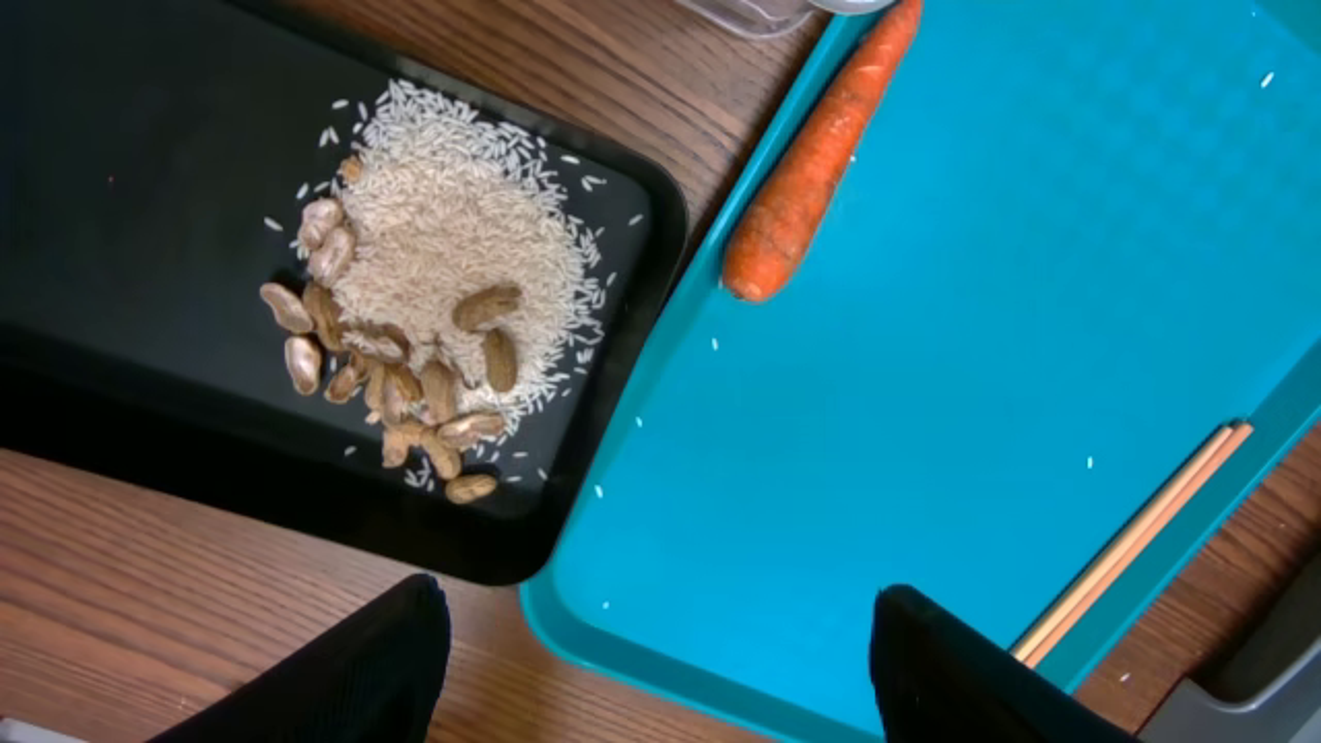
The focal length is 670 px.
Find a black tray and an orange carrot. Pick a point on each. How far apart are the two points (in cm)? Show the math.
Black tray: pixel (168, 100), depth ~ 24.5 cm
Orange carrot: pixel (781, 217), depth ~ 25.6 cm
Gap across the image ~ 23.2 cm
Depth gap = 25.6 - 24.5 = 1.1 cm
Straight-line distance = sqrt(gap across the image**2 + depth gap**2) = sqrt(23.2**2 + 1.1**2) = 23.2 cm
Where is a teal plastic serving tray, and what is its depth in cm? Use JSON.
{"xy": [915, 426], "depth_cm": 31.6}
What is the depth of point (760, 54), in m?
0.259
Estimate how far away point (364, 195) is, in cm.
25.9
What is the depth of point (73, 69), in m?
0.240
